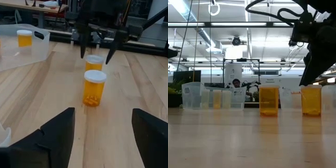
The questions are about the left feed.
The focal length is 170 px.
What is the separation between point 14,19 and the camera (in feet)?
11.003

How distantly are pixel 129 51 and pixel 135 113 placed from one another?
65.6cm

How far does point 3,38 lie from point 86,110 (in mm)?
389

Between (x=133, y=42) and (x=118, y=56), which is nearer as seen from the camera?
(x=118, y=56)

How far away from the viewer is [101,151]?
25.8 centimetres

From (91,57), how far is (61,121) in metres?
0.345

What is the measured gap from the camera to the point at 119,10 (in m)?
0.357

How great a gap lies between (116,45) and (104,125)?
0.609 feet

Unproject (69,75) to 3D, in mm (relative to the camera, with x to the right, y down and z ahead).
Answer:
(-39, -23, 467)

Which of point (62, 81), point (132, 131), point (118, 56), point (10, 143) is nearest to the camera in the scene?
point (10, 143)

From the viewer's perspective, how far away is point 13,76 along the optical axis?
16.72 inches

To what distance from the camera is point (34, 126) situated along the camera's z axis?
0.287m

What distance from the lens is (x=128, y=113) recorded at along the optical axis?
350mm

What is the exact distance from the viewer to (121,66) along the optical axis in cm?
56.8

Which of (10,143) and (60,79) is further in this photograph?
(60,79)

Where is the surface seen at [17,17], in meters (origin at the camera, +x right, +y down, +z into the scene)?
(-1.093, -1.086, 2.846)

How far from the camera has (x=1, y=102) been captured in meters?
0.334

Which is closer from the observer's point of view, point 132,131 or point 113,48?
point 132,131

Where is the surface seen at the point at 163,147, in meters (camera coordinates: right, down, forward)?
(0.033, 0.026, 0.067)

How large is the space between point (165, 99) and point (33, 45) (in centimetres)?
38.9

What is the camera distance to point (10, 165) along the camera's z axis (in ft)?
0.121

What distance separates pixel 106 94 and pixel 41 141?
345 mm

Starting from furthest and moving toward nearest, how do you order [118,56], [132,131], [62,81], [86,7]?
[118,56]
[62,81]
[86,7]
[132,131]
